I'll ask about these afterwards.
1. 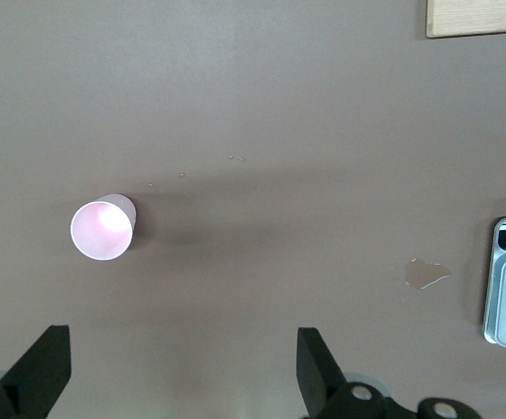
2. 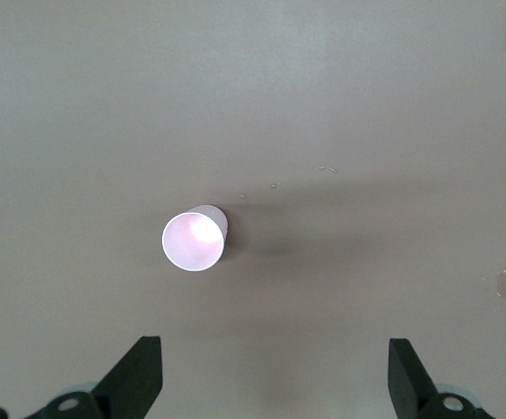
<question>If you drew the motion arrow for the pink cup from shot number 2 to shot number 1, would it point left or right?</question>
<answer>Left.</answer>
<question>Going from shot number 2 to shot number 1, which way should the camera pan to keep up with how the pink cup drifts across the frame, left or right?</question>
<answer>Left.</answer>
